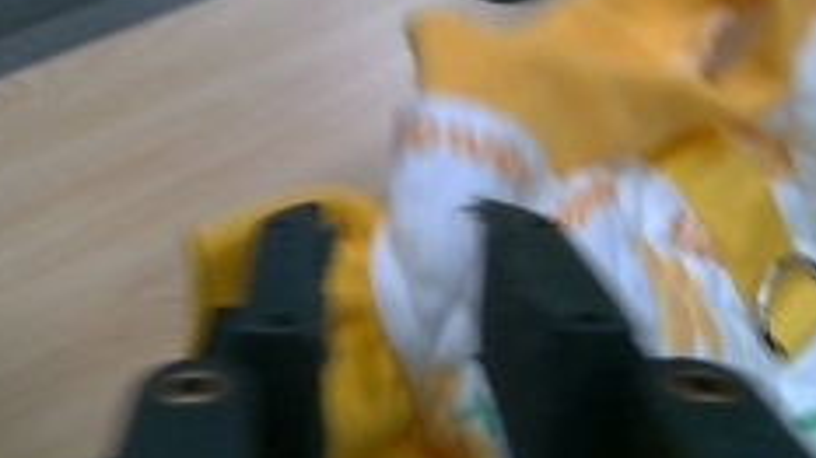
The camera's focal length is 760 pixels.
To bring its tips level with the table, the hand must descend 14 cm.
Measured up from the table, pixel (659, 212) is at 10 cm.
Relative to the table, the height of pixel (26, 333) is 0 cm.
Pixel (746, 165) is 10 cm above the table.
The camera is 23 cm above the table.
